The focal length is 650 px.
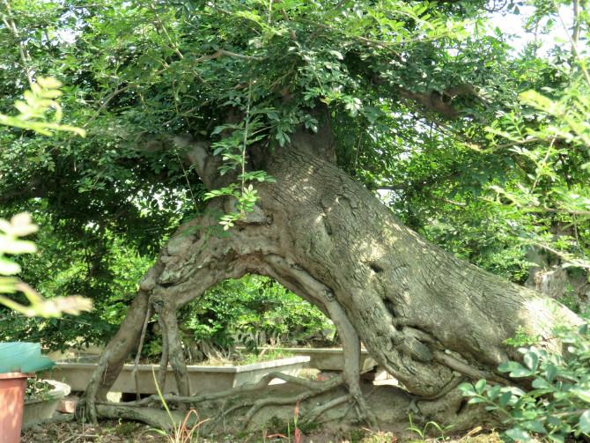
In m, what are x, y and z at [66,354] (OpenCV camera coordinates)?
(-3.73, 2.17, 10.61)

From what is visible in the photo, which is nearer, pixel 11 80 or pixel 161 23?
pixel 161 23

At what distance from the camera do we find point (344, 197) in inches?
235

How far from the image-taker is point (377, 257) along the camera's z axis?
5.66 m

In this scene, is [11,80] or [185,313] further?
[185,313]

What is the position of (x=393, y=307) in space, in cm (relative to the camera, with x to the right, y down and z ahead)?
(84, 74, 557)

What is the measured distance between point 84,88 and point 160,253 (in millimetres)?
1863

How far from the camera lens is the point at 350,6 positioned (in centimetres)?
462

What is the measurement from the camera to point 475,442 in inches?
196

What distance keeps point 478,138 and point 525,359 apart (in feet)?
12.4

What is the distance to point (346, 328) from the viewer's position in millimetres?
5961

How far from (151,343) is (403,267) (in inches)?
195

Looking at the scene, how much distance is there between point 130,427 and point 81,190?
7.54 ft

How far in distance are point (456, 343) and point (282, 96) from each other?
2628 millimetres

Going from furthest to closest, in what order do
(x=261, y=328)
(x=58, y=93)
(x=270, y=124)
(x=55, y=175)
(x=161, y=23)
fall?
(x=261, y=328)
(x=55, y=175)
(x=270, y=124)
(x=161, y=23)
(x=58, y=93)

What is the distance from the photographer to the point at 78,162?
701cm

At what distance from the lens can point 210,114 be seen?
23.1ft

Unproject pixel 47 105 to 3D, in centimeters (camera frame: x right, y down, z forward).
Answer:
(-57, -27, 150)

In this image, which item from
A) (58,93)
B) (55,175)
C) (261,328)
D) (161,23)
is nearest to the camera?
(58,93)

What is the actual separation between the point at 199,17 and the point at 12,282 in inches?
215

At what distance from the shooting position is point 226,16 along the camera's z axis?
17.2 feet

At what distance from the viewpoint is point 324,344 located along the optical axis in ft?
41.0
